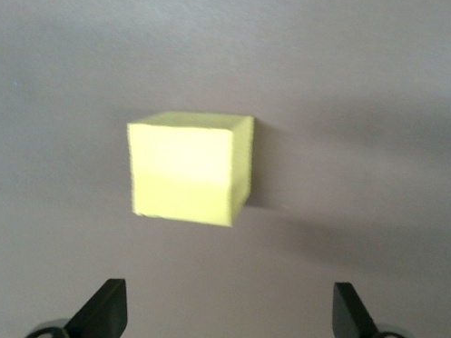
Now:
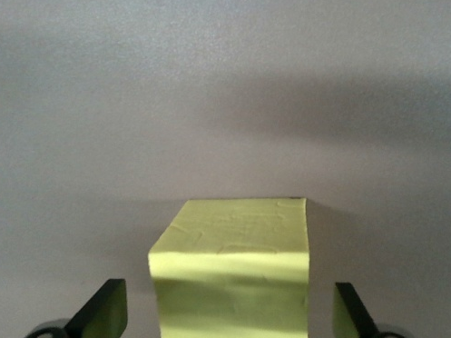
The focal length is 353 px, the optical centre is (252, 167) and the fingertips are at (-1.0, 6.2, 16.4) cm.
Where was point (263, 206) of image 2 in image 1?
[219, 116]
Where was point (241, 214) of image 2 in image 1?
[201, 117]
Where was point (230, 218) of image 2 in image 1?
[192, 118]
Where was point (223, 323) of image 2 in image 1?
[176, 175]
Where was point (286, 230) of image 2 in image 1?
[225, 123]
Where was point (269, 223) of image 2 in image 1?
[217, 121]
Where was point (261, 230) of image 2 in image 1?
[209, 122]
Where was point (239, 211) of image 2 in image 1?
[200, 116]
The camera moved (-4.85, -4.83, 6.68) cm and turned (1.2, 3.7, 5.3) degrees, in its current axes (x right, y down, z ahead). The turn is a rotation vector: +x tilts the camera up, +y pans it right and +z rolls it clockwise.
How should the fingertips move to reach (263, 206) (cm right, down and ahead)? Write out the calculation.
In image 1: (219, 116)
Lens distortion: small
Without the rotation = (219, 116) rotated by (-1.2, -3.7, -5.3) degrees = (192, 127)
Shift in y = 127 - 206 = -79 px
Pixels from centre = 127 - 167 = -40 px
Depth = (focal length · move down - pixels from centre · move ahead) / shift = (353 · (-4.83) - (-40) · 6.68) / (-79) = (-1704.99 - (-267.2)) / (-79) = -1437.79 / (-79) = 18.2 cm
Right of the camera = (x - centre x) · depth / focal length = (263 - 252) · 18.2 / 353 = 0.6 cm
Down from the camera = (y - centre y) · depth / focal length = (206 - 167) · 18.2 / 353 = 2.0 cm
From the fingertips = (right, down, depth) - fingertips = (0.6, 2.0, 18.2) - (-1.0, 6.2, 16.4) = (1.6, -4.2, 1.8) cm
Is that point where the fingertips would close? no
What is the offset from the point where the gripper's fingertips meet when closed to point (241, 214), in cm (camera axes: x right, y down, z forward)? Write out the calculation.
In image 1: (201, 117)
Lens distortion: small
Without the rotation = (201, 117) rotated by (-1.2, -3.7, -5.3) degrees = (174, 130)
Shift in y = 130 - 214 = -84 px
Pixels from centre = 130 - 167 = -37 px
Depth = (focal length · move down - pixels from centre · move ahead) / shift = (353 · (-4.83) - (-37) · 6.68) / (-84) = (-1704.99 - (-247.16)) / (-84) = -1457.83 / (-84) = 17.4 cm
Right of the camera = (x - centre x) · depth / focal length = (241 - 252) · 17.4 / 353 = -0.5 cm
Down from the camera = (y - centre y) · depth / focal length = (214 - 167) · 17.4 / 353 = 2.3 cm
From the fingertips = (right, down, depth) - fingertips = (-0.5, 2.3, 17.4) - (-1.0, 6.2, 16.4) = (0.5, -3.9, 1.0) cm
Is that point where the fingertips would close? no
